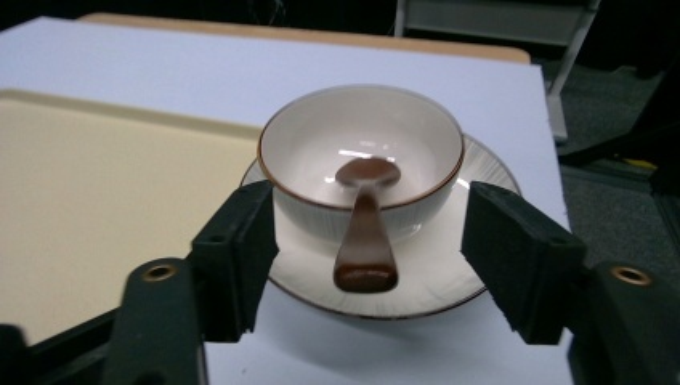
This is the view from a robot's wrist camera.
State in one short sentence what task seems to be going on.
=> The gripper seems to be handling or arranging tableware on a table.
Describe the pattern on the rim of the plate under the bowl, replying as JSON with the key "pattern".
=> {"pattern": "fine radiating lines"}
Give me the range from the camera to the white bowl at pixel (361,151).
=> 24.1 cm
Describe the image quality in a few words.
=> Slightly soft and grainy, with a dark background.
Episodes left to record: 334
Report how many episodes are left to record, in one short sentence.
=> There are 334 episodes left to record.
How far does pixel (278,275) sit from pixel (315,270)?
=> 2.6 cm
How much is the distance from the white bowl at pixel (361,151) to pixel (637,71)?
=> 217.3 cm
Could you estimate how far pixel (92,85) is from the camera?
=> 41.2 cm
